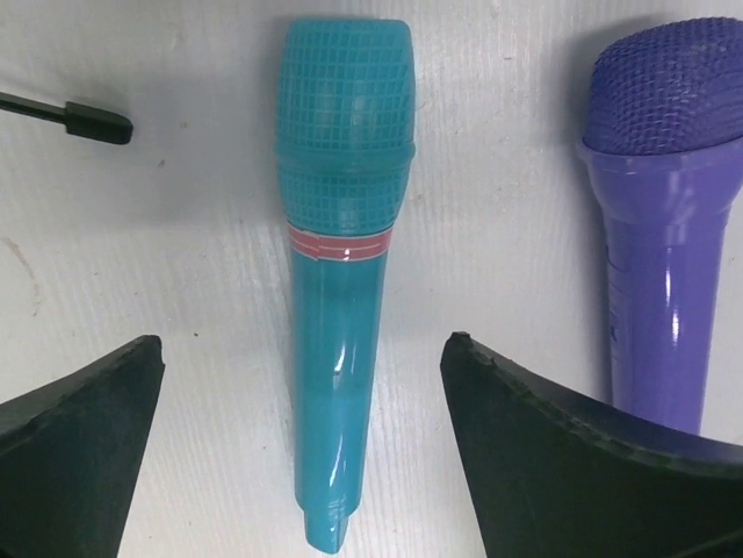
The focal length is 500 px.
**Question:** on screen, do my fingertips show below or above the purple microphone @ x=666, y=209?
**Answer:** In the camera image, the fingertips are below the purple microphone @ x=666, y=209.

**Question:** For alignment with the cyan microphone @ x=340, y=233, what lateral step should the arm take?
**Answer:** It comes to 0.012 metres to the right.

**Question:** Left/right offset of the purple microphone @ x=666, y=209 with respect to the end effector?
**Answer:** For the purple microphone @ x=666, y=209: 0.120 metres to the right.

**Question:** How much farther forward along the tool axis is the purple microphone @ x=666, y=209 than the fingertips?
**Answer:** Roughly 0.041 metres ahead of the tips.

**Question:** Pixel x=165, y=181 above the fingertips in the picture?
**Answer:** Yes.

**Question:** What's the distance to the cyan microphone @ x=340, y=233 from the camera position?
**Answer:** Estimated at 0.160 metres.

